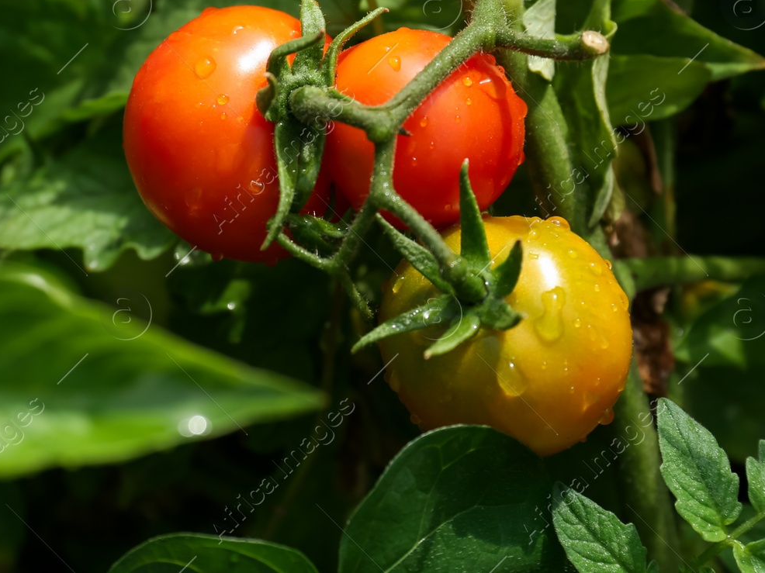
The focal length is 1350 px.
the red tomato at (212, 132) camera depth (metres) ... 0.261
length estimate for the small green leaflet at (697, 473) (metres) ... 0.030
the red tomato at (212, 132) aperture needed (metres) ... 0.048
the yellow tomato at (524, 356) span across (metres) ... 0.047
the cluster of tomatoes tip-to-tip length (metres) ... 0.111
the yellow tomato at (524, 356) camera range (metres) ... 0.251
